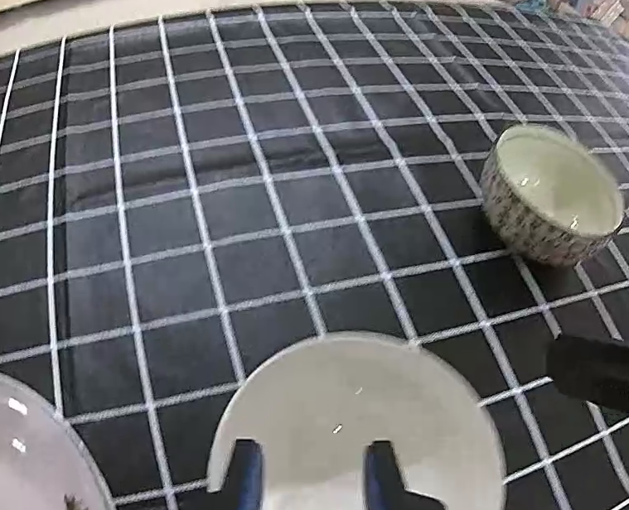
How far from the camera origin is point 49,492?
181 mm

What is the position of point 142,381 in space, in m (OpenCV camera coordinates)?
(-0.089, 0.063, 0.245)

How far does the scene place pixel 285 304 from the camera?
283mm

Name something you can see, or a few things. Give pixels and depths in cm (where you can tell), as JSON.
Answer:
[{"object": "patterned bowl", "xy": [551, 196], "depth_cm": 35.0}, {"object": "table", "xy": [152, 228], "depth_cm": 30.3}, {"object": "white bowls", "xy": [357, 469]}]

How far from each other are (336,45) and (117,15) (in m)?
1.094

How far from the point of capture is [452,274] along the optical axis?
31.0cm

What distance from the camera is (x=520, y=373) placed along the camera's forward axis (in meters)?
0.274

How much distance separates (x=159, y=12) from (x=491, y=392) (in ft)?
4.494

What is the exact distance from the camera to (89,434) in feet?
0.735

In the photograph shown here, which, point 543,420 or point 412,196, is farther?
point 412,196

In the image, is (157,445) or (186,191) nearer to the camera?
(157,445)

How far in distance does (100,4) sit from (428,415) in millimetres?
1529

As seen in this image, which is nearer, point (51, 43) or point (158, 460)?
point (158, 460)

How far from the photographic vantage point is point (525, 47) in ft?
1.714

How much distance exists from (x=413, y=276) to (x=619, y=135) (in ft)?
1.070

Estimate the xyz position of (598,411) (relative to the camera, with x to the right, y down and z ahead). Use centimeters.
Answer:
(17.5, 9.0, 26.5)

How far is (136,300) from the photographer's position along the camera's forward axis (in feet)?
0.894

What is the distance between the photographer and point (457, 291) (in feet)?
0.994
